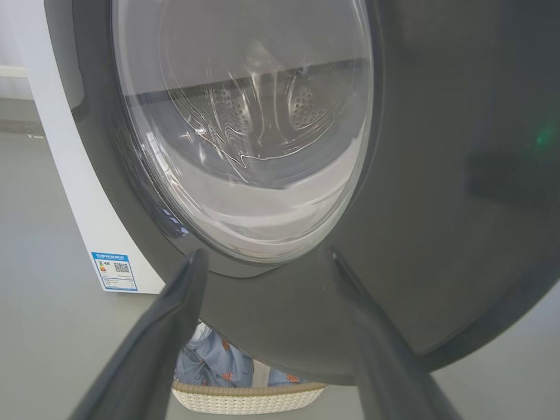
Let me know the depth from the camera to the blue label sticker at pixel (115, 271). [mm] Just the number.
531
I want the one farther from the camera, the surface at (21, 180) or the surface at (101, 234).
surface at (21, 180)
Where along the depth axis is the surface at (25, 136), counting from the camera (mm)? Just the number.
1059
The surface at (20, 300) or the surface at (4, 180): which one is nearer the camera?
surface at (20, 300)
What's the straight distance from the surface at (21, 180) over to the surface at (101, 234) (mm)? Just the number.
612
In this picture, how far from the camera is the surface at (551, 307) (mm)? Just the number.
726
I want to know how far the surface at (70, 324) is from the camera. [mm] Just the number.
519
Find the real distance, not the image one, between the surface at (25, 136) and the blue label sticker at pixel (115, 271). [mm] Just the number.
947
